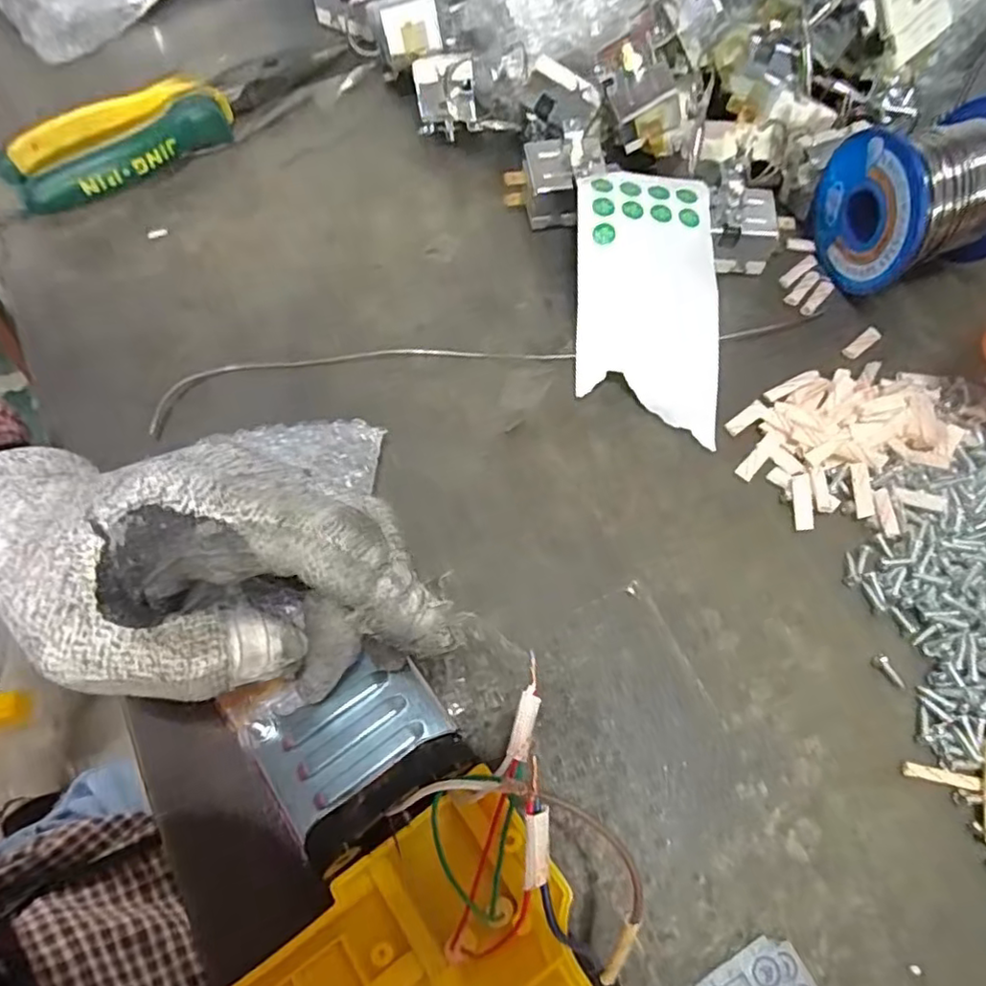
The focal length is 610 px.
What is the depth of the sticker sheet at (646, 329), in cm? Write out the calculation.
Endpoints: (675, 178), (672, 428)
Physical size ≈ 11.2 cm
Size in pixels = √((675 - 672)² + (428 - 178)²) = 250 px
Depth = focal length × physical size / size in pixels = 610 × 11.2 / 250 = 27.3 cm
